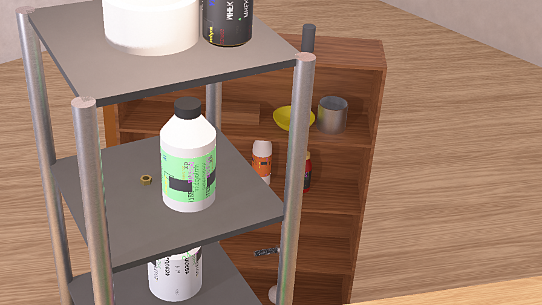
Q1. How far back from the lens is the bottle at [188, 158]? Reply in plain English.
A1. The distance from the camera to the bottle at [188, 158] is 81.0 centimeters.

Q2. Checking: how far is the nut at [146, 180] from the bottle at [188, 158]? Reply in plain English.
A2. The segment joining the nut at [146, 180] and the bottle at [188, 158] has a length of 11.4 centimeters.

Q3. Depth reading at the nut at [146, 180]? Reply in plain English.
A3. The distance from the camera to the nut at [146, 180] comes out to 90.1 centimeters.

